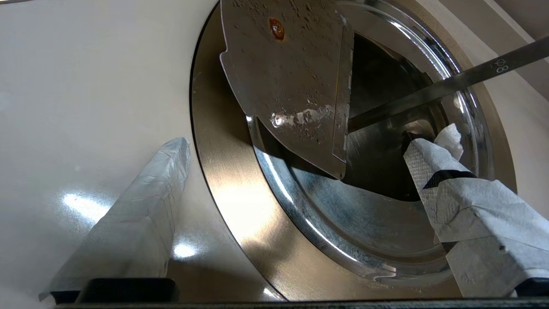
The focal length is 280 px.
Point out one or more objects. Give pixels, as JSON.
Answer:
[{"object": "black knob", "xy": [409, 138]}]

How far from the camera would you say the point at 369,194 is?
0.189m

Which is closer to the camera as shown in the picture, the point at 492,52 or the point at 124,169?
the point at 124,169

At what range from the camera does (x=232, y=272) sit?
0.470ft

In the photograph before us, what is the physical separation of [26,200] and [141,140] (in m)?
0.053

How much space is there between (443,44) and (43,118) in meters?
0.323

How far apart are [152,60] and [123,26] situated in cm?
2.6

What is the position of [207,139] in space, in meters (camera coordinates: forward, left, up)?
(0.159, 0.039, 0.009)

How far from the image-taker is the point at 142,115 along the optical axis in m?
0.148

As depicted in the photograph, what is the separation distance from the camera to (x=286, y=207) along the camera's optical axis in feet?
0.546

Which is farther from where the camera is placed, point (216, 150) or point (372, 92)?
point (372, 92)

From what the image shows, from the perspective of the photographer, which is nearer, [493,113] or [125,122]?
[125,122]

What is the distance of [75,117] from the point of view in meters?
0.133

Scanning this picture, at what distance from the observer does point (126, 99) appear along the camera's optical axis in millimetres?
147

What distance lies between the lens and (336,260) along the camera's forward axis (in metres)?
0.168

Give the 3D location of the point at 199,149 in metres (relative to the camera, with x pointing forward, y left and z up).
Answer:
(0.157, 0.043, 0.003)

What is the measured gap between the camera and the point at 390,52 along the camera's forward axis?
0.800 feet

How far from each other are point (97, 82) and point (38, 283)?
95mm
